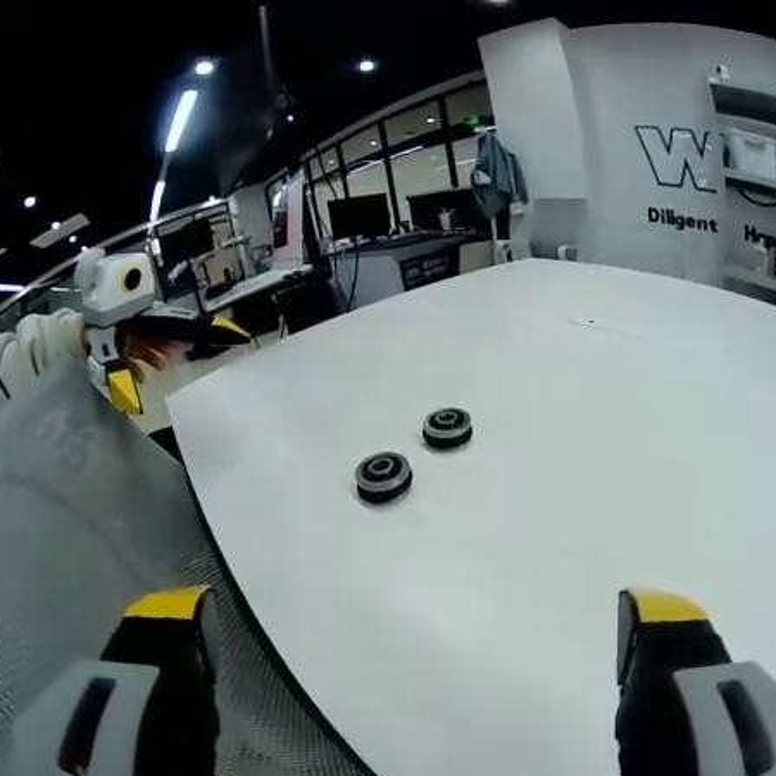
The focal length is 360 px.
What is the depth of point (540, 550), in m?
0.206
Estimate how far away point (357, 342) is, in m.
0.588
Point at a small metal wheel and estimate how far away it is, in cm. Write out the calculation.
Pixel: (381, 475)
Edge pixels: (356, 477), (411, 477)
Size in the image = 411 - 356 = 55 px
Real size ≈ 4.1 cm
Depth = focal length * real size / size in the image = 360 * 4.1 / 55 = 26.8 cm
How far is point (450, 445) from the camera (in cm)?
30.3
